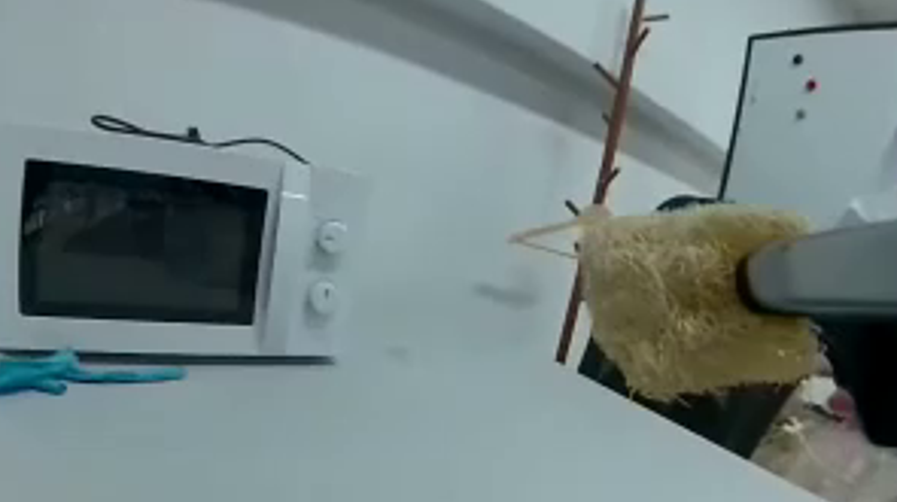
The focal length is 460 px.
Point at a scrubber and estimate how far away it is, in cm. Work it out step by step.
Location: (685, 305)
Opposite edges: (690, 207), (708, 392)
Span in pixels = √((708 − 690)² + (392 − 207)²) = 186 px
Physical span ≈ 6.7 cm
Depth = focal length × physical span / span in pixels = 460 × 6.7 / 186 = 16.6 cm
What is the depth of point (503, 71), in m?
1.139
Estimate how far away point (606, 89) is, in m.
1.291
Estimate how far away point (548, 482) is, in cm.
41.6
